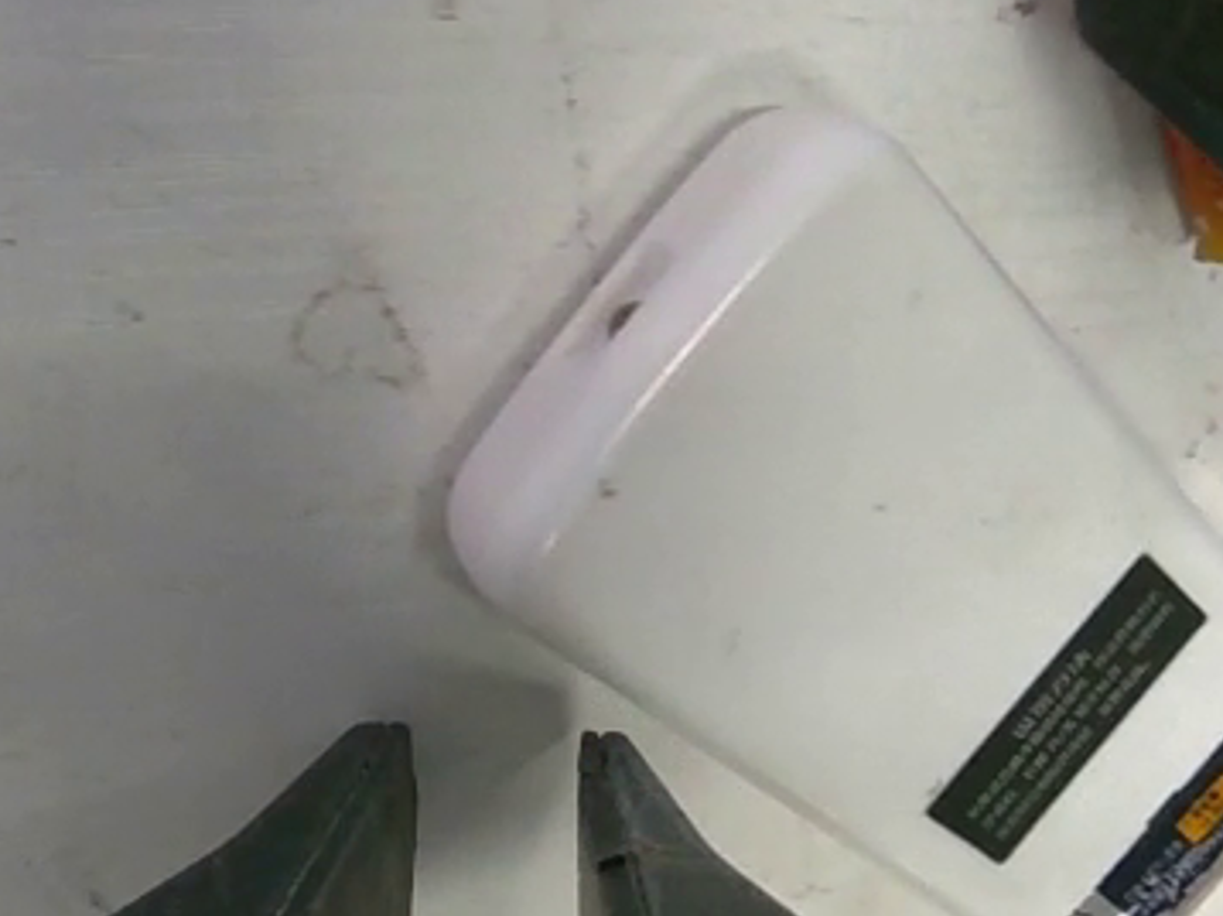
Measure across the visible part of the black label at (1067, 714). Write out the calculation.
Physical size ~ 3.6 cm
Edge pixels: (965, 836), (1176, 584)
Size in pixels = sqrt((1176 - 965)**2 + (836 - 584)**2) = 329 px
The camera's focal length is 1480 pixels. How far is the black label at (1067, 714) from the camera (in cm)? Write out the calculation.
Depth = focal length * physical size / size in pixels = 1480 * 3.6 / 329 = 16.2 cm
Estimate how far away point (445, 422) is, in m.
0.138
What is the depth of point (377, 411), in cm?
13.5
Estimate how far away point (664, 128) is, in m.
0.134
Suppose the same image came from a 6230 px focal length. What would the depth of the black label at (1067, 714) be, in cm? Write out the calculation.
Depth = focal length * physical size / size in pixels = 6230 * 3.6 / 329 = 68.2 cm
